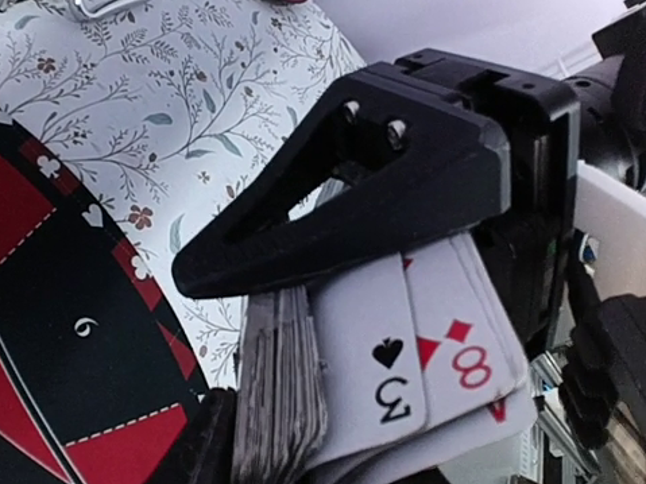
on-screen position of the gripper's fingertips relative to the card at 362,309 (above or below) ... below
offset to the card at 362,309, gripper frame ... right by 0.5 in, up by 1.0 in and forward by 0.2 in
